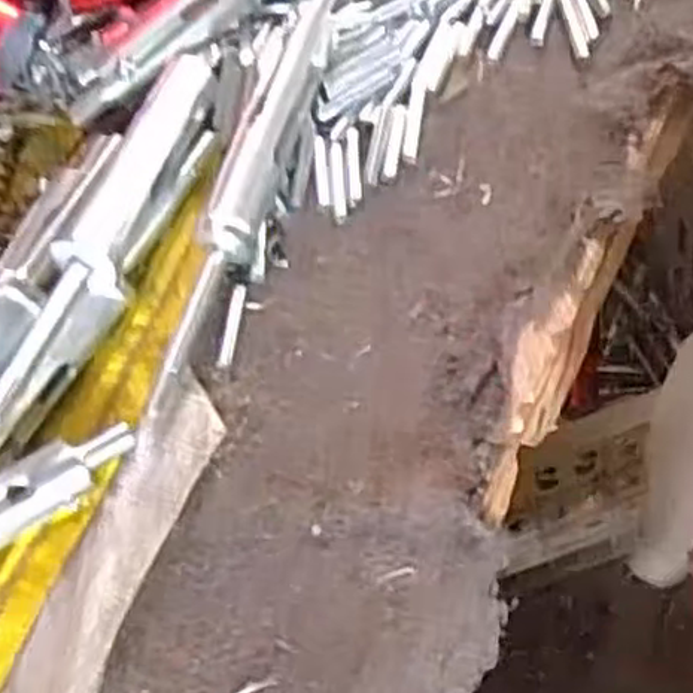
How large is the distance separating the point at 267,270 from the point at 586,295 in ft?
0.334

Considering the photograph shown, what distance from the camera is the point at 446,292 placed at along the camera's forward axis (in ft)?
0.985

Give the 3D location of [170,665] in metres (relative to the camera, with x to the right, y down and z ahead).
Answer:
(-0.047, 0.087, 0.269)

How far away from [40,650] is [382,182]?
0.570 feet

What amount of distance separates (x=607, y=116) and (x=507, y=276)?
6.4 cm

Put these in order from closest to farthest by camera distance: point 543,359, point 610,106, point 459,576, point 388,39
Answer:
point 459,576 < point 543,359 < point 610,106 < point 388,39

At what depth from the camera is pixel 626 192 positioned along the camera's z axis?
0.298 m

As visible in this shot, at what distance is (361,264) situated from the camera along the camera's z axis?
1.029 feet

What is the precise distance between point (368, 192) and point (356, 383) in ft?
0.223

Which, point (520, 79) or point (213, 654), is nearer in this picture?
point (213, 654)

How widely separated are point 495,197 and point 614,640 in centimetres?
57.2

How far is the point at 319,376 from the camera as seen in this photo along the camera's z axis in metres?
0.299

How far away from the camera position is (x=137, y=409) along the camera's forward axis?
0.309 meters

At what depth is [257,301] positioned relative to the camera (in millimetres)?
319

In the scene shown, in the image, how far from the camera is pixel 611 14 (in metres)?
0.334

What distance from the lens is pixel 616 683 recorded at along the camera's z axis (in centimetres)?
75.7

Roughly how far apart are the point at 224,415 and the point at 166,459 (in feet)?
0.070

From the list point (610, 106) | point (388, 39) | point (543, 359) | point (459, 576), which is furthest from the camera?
point (388, 39)

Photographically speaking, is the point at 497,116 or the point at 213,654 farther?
the point at 497,116

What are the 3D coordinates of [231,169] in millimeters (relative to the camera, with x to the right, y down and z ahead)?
(-34, -54, 320)

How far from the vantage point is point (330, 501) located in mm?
274

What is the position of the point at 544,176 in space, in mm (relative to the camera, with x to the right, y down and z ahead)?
(63, -53, 310)
